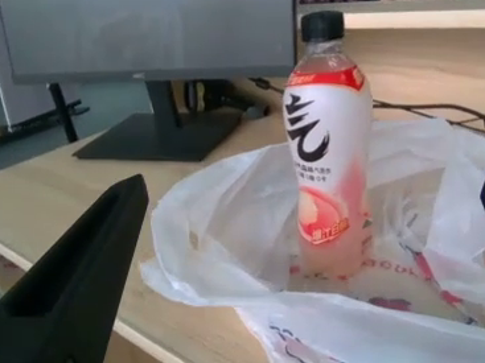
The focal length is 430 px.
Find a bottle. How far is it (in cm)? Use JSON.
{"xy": [328, 103], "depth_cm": 29.5}
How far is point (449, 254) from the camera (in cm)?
35.6
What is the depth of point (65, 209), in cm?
54.3
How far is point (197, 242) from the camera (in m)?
0.36
